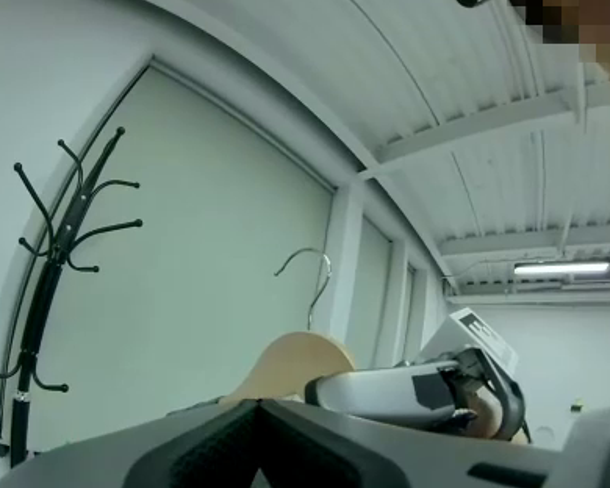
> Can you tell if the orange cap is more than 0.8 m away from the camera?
I don't see the orange cap anywhere in the frame.
> What's the camera depth reading for the surface at (427, 155)? Reply in plain English.
Estimated at 1.62 m.
> What's the depth of the surface at (107, 401) in this frame? Reply in plain English.
0.60 m, roughly.
> Is it the case that the rack is closer to the camera than the surface at (357, 169)?
Yes.
